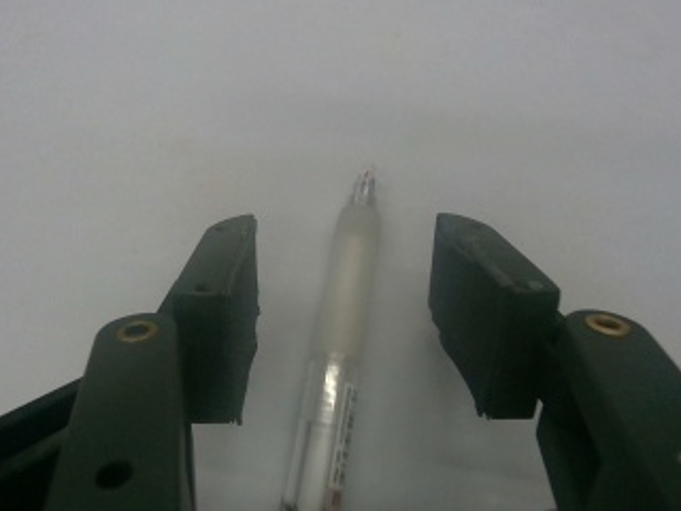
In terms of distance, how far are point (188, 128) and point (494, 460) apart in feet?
0.423

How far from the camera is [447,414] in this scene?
0.107 m

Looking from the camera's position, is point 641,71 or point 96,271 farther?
point 641,71

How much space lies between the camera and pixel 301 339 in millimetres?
116

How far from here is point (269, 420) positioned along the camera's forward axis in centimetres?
10.7

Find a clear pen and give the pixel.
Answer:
(337, 352)

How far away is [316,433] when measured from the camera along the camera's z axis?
0.096 metres

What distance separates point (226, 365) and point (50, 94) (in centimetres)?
14.1

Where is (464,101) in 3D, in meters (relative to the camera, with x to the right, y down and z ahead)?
(0.040, -0.050, 0.151)

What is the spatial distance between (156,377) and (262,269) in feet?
0.221

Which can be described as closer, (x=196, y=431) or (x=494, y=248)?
(x=494, y=248)

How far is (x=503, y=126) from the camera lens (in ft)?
0.479

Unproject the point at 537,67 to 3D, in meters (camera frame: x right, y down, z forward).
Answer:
(0.065, -0.063, 0.157)

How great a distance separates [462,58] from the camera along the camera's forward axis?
15.9cm

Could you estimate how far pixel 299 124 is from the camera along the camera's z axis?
5.85 inches

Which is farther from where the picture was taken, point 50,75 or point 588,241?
point 50,75

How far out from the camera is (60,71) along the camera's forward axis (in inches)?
6.42
